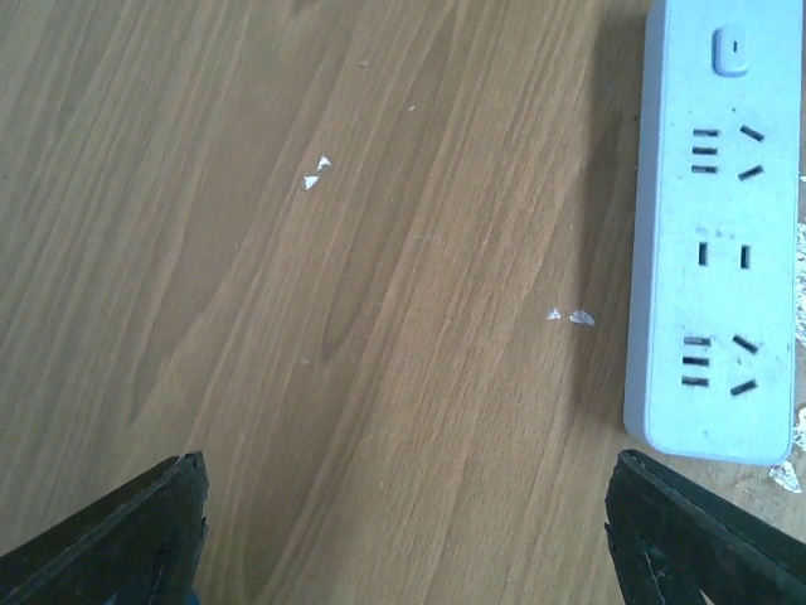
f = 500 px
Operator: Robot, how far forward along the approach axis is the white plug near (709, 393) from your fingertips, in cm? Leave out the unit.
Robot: 5.5
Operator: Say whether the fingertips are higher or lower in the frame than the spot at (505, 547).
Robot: higher
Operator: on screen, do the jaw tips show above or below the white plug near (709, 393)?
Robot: below
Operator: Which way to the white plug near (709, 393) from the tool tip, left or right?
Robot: right
